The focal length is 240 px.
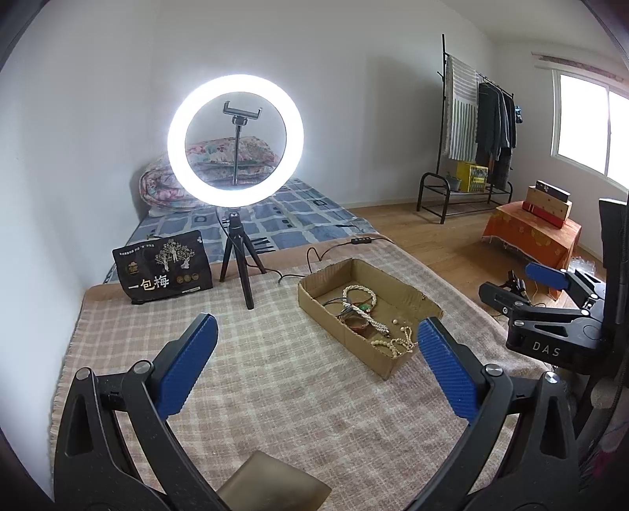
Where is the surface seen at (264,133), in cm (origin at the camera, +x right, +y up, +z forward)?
(-35.3, 80.0, 153.6)

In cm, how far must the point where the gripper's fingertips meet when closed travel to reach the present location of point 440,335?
6.8

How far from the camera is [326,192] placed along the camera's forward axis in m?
1.921

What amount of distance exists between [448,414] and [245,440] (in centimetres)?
30.4

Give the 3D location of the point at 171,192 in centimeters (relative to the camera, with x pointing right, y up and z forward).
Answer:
(-69.8, 27.3, 100.4)

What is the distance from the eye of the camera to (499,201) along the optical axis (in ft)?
8.254

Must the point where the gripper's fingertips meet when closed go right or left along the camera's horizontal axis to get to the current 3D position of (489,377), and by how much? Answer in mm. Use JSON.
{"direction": "right", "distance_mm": 63}

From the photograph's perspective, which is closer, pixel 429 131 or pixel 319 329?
pixel 319 329

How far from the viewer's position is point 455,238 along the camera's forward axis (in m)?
1.581

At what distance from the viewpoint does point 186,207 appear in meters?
1.078

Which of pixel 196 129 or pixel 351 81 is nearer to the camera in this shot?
pixel 196 129

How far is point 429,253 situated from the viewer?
139.0cm

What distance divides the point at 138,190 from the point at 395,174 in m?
2.021

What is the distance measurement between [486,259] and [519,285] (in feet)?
1.514

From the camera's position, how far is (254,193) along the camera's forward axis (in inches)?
18.26

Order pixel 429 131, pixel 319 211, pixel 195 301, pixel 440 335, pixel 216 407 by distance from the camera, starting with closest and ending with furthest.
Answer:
pixel 440 335, pixel 216 407, pixel 195 301, pixel 319 211, pixel 429 131

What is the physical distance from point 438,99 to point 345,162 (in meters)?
1.263

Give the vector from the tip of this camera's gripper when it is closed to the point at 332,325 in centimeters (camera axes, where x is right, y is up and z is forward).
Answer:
(3.1, -10.2, 28.3)

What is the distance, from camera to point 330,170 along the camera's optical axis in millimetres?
1840

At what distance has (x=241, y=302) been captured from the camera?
0.513m

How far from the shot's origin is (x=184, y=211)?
3.565ft

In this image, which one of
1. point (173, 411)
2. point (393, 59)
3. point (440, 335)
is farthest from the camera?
point (393, 59)

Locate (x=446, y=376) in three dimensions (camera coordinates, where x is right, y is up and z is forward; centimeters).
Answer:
(5.4, -5.3, 7.9)

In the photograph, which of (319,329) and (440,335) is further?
(319,329)

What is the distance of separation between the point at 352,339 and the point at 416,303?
0.565 feet

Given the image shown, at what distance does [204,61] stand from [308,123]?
0.898 metres

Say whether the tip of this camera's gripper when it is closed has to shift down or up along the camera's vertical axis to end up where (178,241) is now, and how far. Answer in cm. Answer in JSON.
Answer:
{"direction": "up", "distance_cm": 5.1}
